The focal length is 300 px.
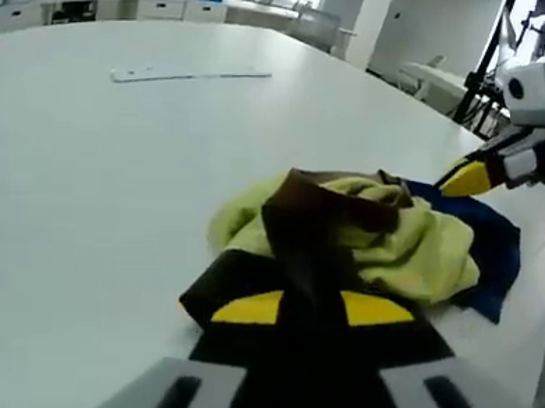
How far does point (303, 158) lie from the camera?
1.025ft

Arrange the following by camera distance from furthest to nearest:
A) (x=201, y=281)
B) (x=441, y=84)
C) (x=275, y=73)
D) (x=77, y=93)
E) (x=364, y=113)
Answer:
(x=441, y=84), (x=275, y=73), (x=364, y=113), (x=77, y=93), (x=201, y=281)

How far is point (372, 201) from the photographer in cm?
16.0

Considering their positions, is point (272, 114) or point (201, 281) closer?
point (201, 281)

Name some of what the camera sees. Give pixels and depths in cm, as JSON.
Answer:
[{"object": "garment", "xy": [377, 240], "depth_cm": 17.0}]

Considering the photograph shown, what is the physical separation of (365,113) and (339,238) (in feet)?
1.326

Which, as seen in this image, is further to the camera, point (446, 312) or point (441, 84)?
point (441, 84)

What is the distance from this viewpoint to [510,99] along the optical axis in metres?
0.224

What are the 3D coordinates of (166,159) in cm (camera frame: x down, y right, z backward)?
(-3.8, -9.7, -25.4)

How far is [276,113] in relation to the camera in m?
0.395

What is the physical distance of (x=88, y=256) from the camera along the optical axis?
0.520 ft

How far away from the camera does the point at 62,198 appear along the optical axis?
184 millimetres

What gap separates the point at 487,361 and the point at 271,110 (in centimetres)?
38.4

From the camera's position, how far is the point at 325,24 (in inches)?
95.45

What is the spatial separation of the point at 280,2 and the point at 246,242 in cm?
532.0

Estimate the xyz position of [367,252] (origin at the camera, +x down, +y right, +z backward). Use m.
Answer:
(0.030, 0.055, -0.167)

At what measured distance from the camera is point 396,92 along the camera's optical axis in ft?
2.364

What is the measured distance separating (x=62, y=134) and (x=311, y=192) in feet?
0.861
